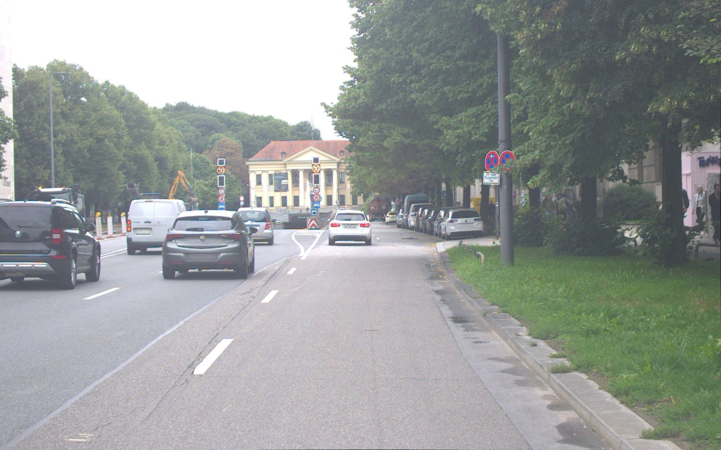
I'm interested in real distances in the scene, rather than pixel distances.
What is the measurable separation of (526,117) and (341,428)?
15665 mm

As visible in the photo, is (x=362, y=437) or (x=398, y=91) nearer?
(x=362, y=437)

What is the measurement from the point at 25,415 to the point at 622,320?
697 centimetres

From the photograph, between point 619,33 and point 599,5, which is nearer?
point 599,5

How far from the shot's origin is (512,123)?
2775 cm

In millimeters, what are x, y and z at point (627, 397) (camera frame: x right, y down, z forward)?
(1940, 1269, 9261)

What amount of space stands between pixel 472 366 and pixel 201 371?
257 cm

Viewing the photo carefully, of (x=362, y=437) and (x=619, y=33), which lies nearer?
(x=362, y=437)

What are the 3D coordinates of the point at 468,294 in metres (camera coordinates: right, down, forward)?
(1.95, 1.30, 22.60)

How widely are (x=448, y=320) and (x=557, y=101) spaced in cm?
458

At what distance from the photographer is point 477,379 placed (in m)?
11.3

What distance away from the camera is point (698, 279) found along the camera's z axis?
19.6 m

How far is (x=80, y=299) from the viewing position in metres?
21.2

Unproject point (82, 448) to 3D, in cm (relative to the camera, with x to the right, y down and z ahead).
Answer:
(-173, 143, 809)

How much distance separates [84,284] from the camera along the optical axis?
1004 inches

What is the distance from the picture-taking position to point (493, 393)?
10669 mm

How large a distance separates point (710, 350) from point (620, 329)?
91.4 inches

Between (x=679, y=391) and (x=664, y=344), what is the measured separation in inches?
101

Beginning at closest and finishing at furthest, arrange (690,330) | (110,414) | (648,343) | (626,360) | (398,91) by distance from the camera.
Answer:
(110,414), (626,360), (648,343), (690,330), (398,91)

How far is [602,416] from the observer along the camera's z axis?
8839 millimetres

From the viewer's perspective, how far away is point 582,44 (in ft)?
51.9

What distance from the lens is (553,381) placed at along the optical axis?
11026 mm

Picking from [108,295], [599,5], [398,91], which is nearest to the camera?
[599,5]
